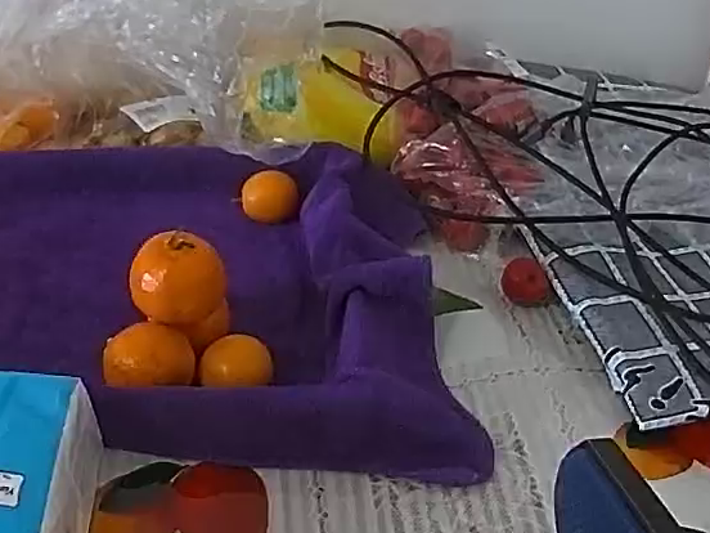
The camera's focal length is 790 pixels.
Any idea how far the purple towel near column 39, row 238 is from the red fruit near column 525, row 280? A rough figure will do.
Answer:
About 0.29 meters.
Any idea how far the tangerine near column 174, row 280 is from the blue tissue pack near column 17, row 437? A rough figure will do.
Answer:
About 0.10 meters.
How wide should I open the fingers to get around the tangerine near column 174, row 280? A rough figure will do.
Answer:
roughly 0.04 meters
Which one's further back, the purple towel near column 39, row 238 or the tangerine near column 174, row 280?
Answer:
My answer is the purple towel.
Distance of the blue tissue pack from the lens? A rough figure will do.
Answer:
It's roughly 0.29 meters from the lens.
